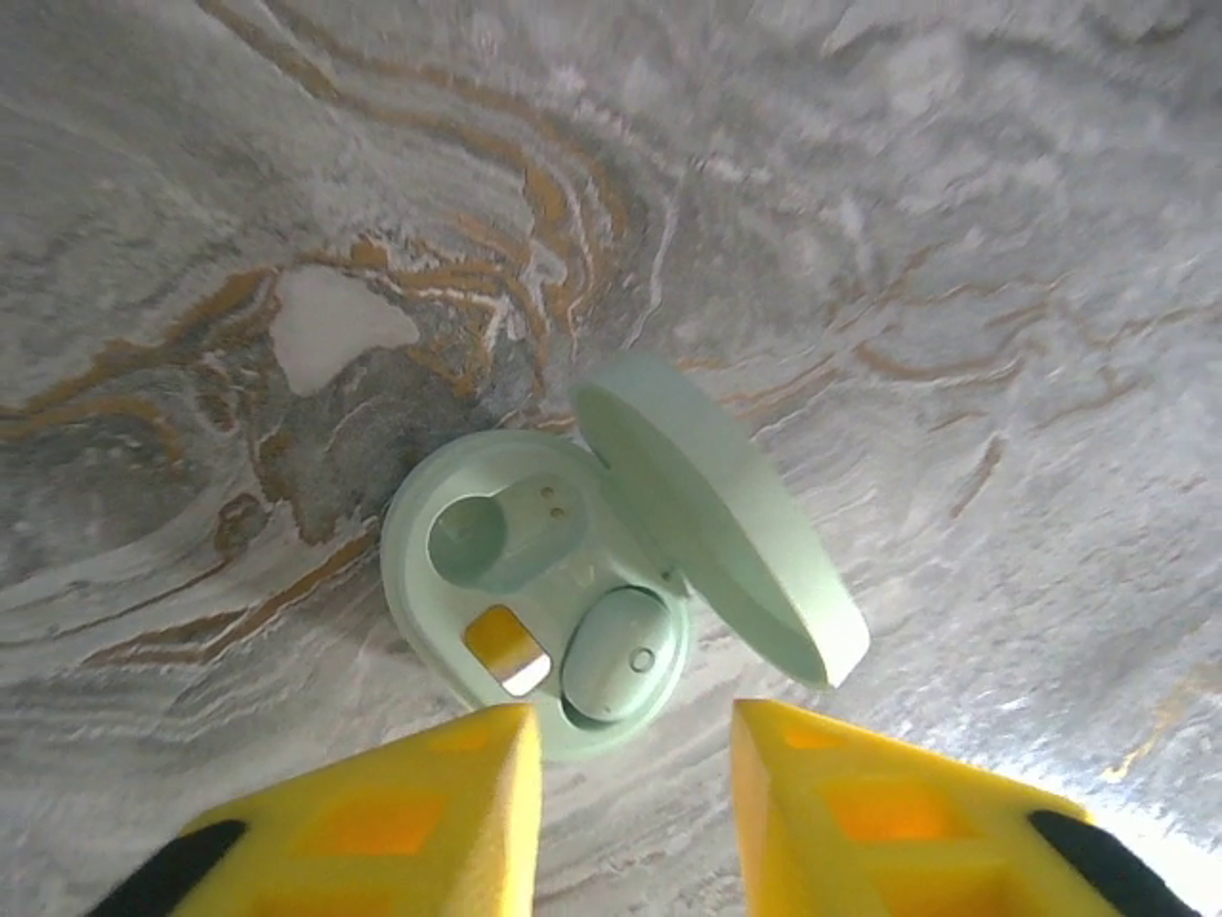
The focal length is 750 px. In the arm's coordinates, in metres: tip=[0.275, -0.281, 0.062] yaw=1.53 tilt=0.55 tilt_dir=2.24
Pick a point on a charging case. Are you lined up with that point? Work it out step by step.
Charging case: at (516, 530)
Where the gripper would land: (555, 665)
Gap right in the image ≈ -0.004 m
Gap up in the image ≈ 0.021 m
Image right, in the arm's axes = (cos(yaw), sin(yaw)) = (cos(1.53), sin(1.53)) = (0.041, 0.999)
Image up, in the arm's axes = (-sin(yaw), cos(yaw)) = (-0.999, 0.041)
Move = gap right × image right + gap up × image up = -0.004 × (0.041, 0.999) + 0.021 × (-0.999, 0.041) = (-0.021, -0.003) m
New position = tip + move = (0.275, -0.281) + (-0.021, -0.003) = (0.254, -0.284) m
Length of the move = √((-0.021)² + (-0.003)²) = 0.021 m
Lined up (within 0.02 m)? 0.021 ≥ 0.02, so no
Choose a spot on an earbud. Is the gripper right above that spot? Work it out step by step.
Earbud: at (625, 640)
Where the gripper would land: (555, 665)
Gap right in the image ≈ 0.011 m
Gap up in the image ≈ 0.003 m
Image right, in the arm's axes = (cos(yaw), sin(yaw)) = (cos(1.53), sin(1.53)) = (0.041, 0.999)
Image up, in the arm's axes = (-sin(yaw), cos(yaw)) = (-0.999, 0.041)
Move = gap right × image right + gap up × image up = 0.011 × (0.041, 0.999) + 0.003 × (-0.999, 0.041) = (-0.003, 0.011) m
New position = tip + move = (0.275, -0.281) + (-0.003, 0.011) = (0.272, -0.270) m
Length of the move = √((-0.003)² + 0.011²) = 0.011 m
Lined up (within 0.02 m)? 0.011 < 0.02, so yes
